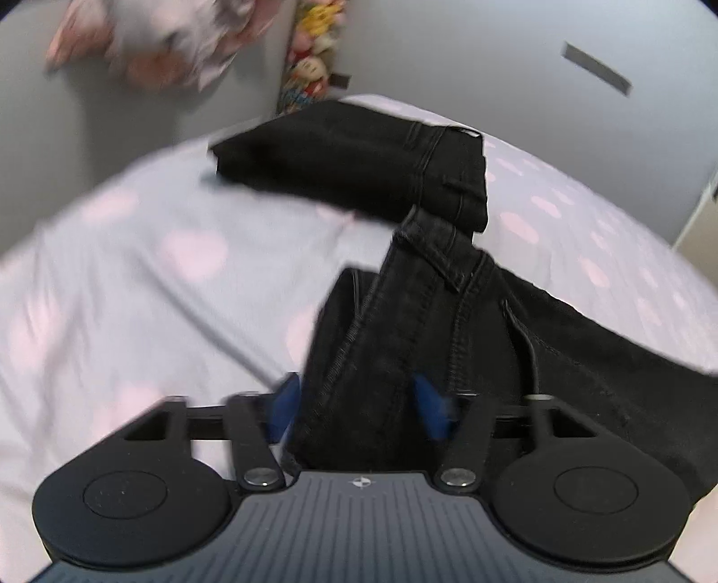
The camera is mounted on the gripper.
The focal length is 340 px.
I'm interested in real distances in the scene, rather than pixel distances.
point-to-point distance the point at <496, 147>–the point at <536, 176> - 6.0 in
the point at <496, 147> depth - 30.9 in
3D dist the point at <240, 385> to the point at <286, 51> - 73.9 in
